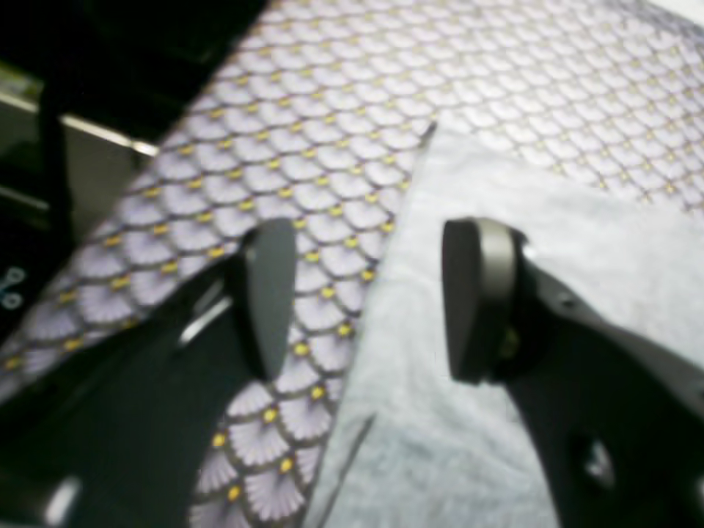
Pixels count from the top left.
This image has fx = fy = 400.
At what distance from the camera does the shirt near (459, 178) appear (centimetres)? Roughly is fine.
31
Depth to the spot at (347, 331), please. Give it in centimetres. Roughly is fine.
25
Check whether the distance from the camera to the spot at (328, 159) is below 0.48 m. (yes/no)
yes
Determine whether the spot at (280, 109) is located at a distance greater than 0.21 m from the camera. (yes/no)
yes
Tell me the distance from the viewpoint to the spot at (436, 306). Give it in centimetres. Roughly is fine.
26
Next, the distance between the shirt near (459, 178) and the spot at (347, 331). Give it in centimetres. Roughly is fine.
15
